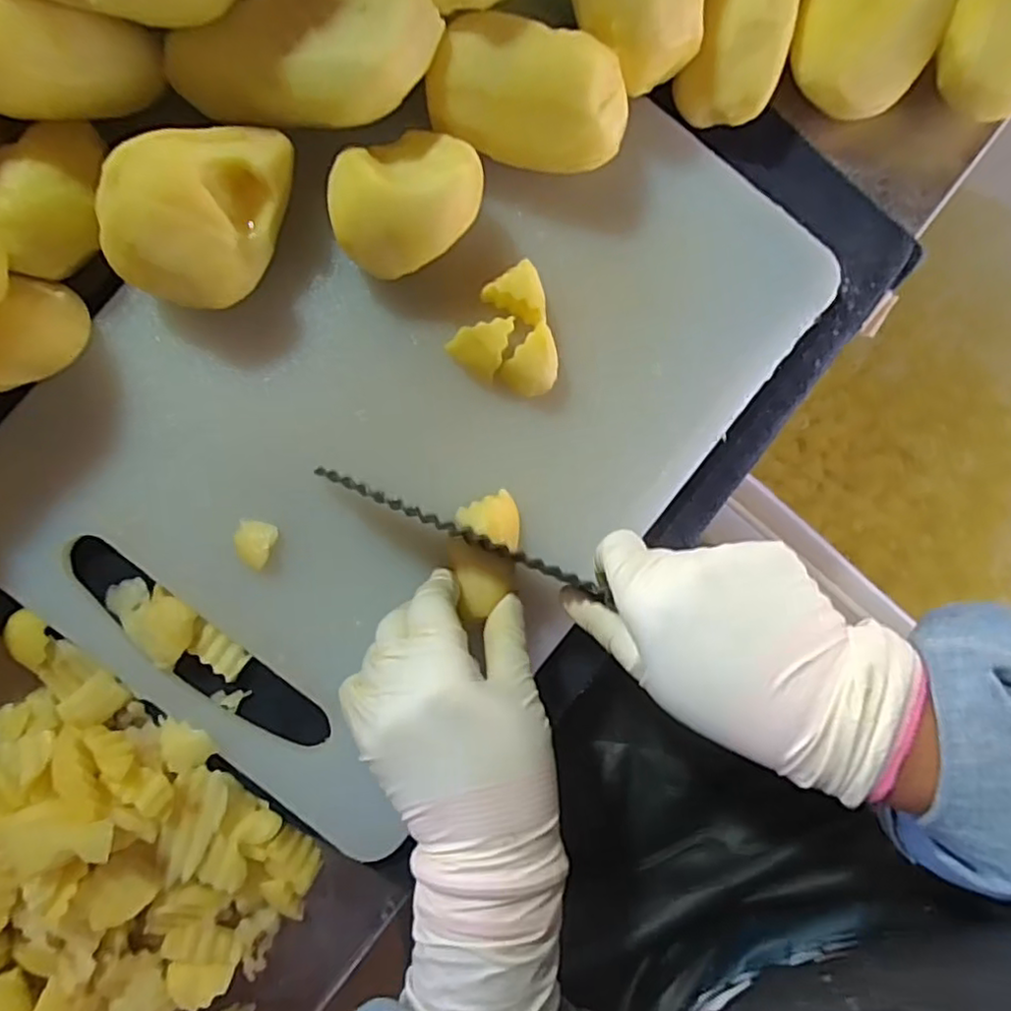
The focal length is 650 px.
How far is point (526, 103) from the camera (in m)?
0.28
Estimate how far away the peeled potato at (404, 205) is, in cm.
30.1
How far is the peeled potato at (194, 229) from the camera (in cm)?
28.9
